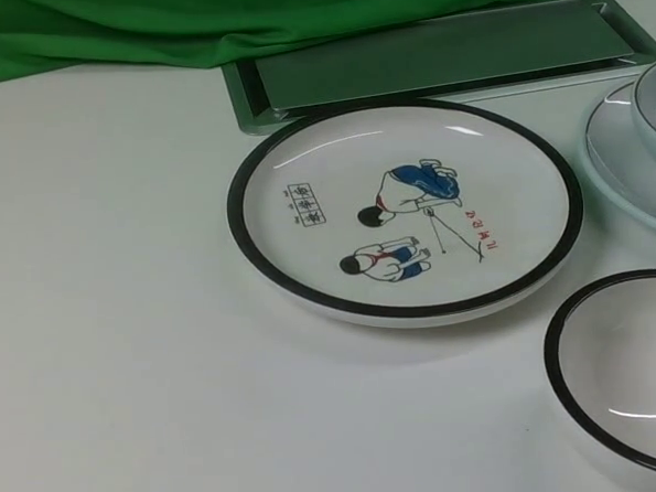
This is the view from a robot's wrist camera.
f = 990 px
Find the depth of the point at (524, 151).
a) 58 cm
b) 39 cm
a
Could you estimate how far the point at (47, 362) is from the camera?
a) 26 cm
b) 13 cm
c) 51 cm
c
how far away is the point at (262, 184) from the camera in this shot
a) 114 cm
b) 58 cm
b
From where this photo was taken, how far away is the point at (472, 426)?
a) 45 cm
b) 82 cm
a
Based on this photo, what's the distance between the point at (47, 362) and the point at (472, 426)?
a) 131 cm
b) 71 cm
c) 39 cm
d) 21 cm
d
